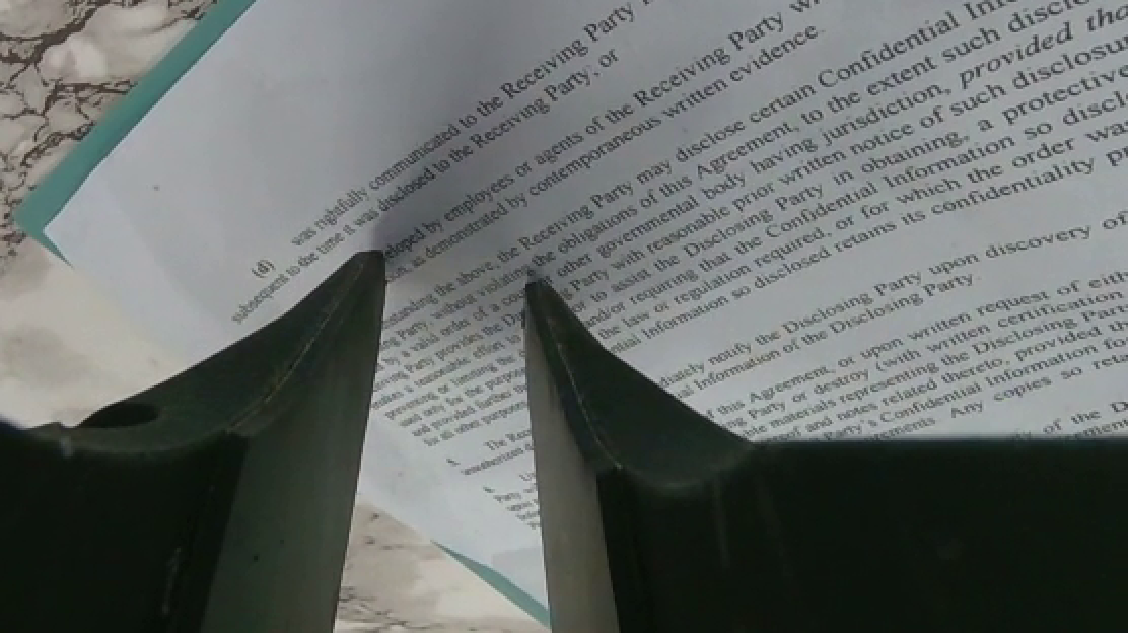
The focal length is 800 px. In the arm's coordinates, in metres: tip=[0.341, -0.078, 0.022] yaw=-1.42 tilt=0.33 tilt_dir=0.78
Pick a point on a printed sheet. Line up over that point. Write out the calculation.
Printed sheet: pixel (743, 9)
Going straight down, the gripper lands at: (458, 277)
Offset right in the picture ≈ 0.043 m
Offset up in the picture ≈ 0.059 m
Picture right, in the arm's axes = (cos(yaw), sin(yaw)) = (cos(-1.42), sin(-1.42)) = (0.150, -0.989)
Picture up, in the arm's axes = (-sin(yaw), cos(yaw)) = (0.989, 0.150)
Move = offset right × picture right + offset up × picture up = 0.043 × (0.150, -0.989) + 0.059 × (0.989, 0.150) = (0.065, -0.034) m
Target = tip + move = (0.341, -0.078) + (0.065, -0.034) = (0.406, -0.112) m
Length of the move = √(0.065² + (-0.034)²) = 0.073 m
Already lined up (within 0.02 m)? 0.073 ≥ 0.02, so no
